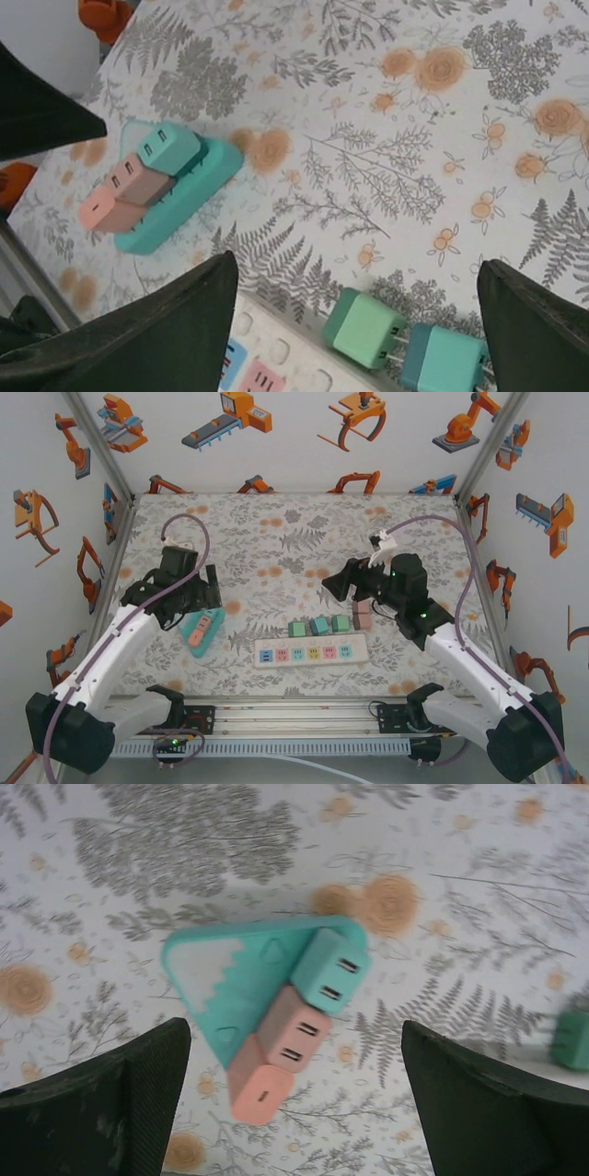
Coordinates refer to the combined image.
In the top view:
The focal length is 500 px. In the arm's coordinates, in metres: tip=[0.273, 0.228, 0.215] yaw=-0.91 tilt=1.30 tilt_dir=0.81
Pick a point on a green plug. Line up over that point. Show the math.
Green plug: pixel (361, 329)
Going straight down, the gripper lands at: (515, 345)
Error right in the picture ~ -0.094 m
Error up in the picture ~ 0.012 m
Picture right, in the arm's axes = (cos(yaw), sin(yaw)) = (cos(-0.91), sin(-0.91)) = (0.614, -0.790)
Picture up, in the arm's axes = (-sin(yaw), cos(yaw)) = (0.790, 0.614)
Move = error right * picture right + error up * picture up = -0.094 * (0.614, -0.790) + 0.012 * (0.790, 0.614) = (-0.048, 0.082) m
Target = tip + move = (0.273, 0.228) + (-0.048, 0.082) = (0.225, 0.310) m
Distance to move = sqrt((-0.048)**2 + 0.082**2) = 0.095 m
Lined up already (within 0.02 m)? 0.095 >= 0.02, so no
